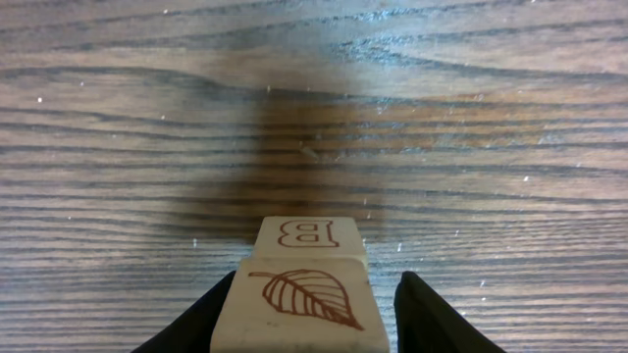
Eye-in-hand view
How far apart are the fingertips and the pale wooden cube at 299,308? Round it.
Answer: 3cm
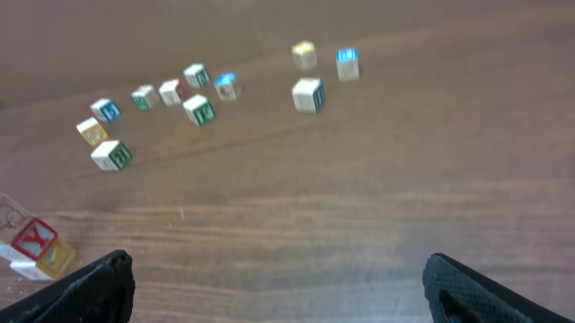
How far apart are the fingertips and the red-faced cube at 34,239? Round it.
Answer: 28cm
